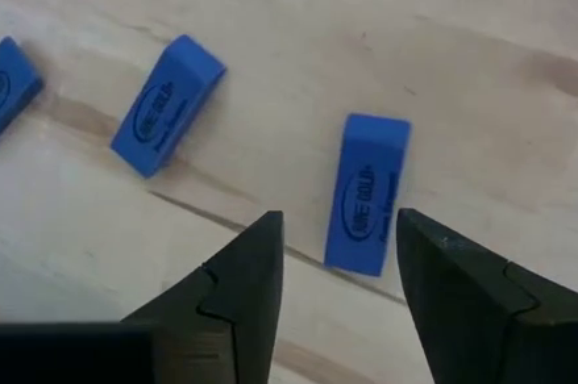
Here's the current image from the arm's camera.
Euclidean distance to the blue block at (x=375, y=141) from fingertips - 0.032 m
